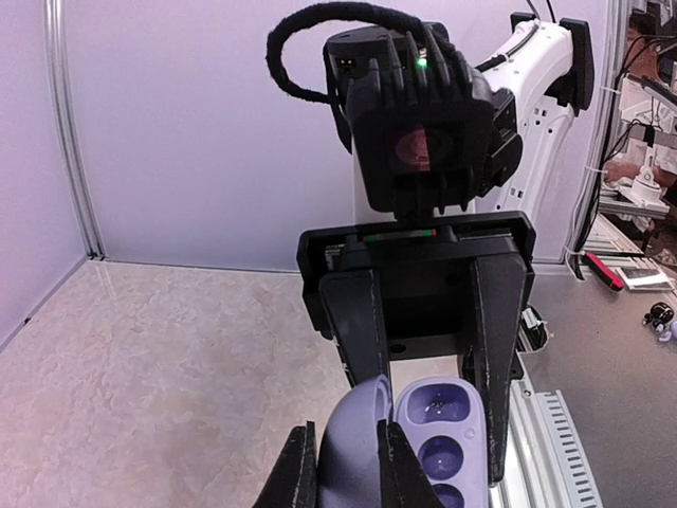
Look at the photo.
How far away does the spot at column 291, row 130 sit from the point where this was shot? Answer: 595 mm
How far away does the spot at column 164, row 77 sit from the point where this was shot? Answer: 553 mm
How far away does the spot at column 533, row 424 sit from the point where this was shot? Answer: 368 mm
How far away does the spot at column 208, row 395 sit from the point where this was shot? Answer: 411 mm
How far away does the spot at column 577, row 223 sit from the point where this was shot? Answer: 626 mm
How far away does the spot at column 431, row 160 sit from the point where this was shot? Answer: 94 mm
